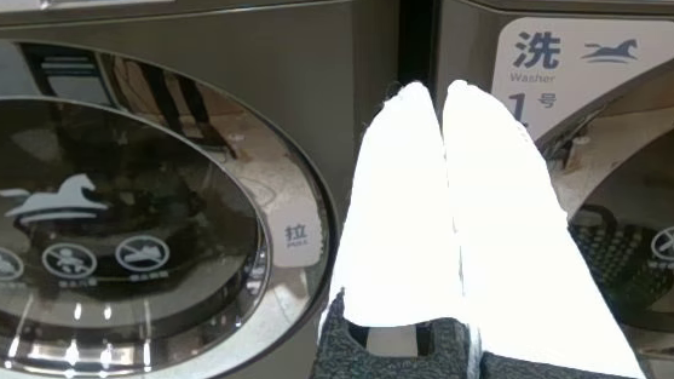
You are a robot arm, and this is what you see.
### Is the spot at pixel <69, 42> or the spot at pixel <631, 217> the nearer one?
A. the spot at pixel <631, 217>
B. the spot at pixel <69, 42>
B

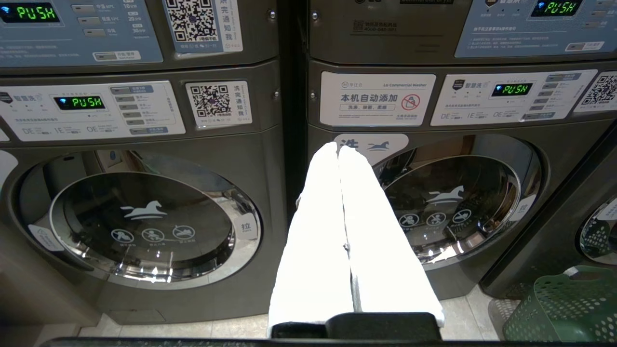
### Is the spot at pixel <90, 134> or the spot at pixel <131, 291> the nearer one?
A. the spot at pixel <131, 291>
B. the spot at pixel <90, 134>
B

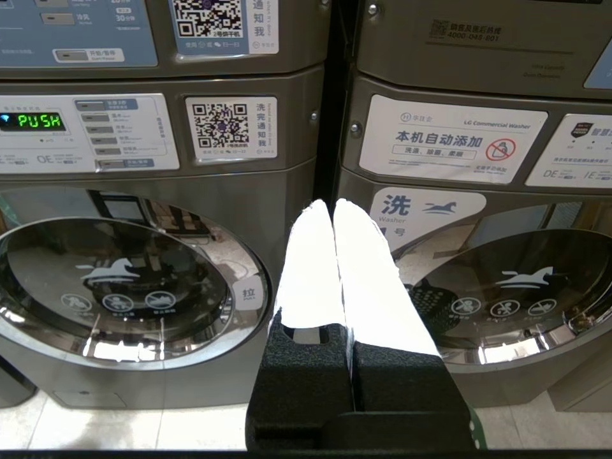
### Is the spot at pixel <563, 346> or the spot at pixel <248, 177> the nearer one?
A. the spot at pixel <563, 346>
B. the spot at pixel <248, 177>
B

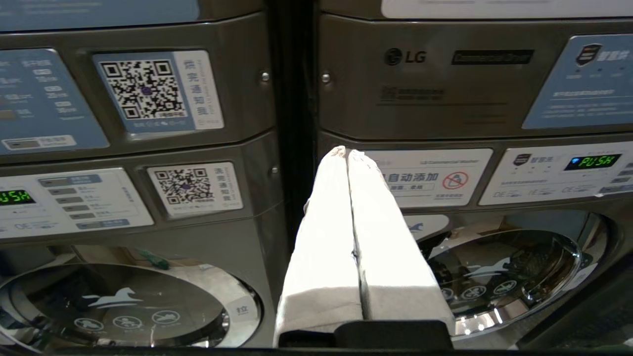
### Is the spot at pixel <513, 217> or the spot at pixel <372, 52> the nearer one?
A. the spot at pixel <513, 217>
B. the spot at pixel <372, 52>
B

